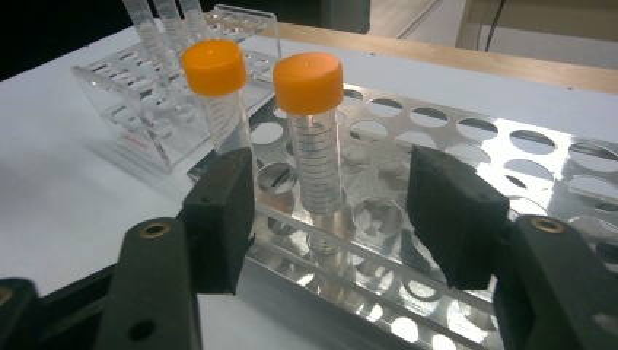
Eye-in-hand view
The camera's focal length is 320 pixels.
1. How far into the scene is the surface at (287, 204), counting from the camera?
12.8 centimeters
2. Quick one: depth of the surface at (73, 38)?
72.3 centimeters
3. Compared with the surface at (335, 260), is the surface at (225, 155) closer to the camera?
yes
4. From the viewpoint of this shot, is the surface at (558, 16) under 85 centimeters away?
no
5. Can you tell how far the surface at (505, 16) is from the camera?
121.6 centimeters
6. Can you tell how far the surface at (385, 245) is from the camera?
11.1 centimeters
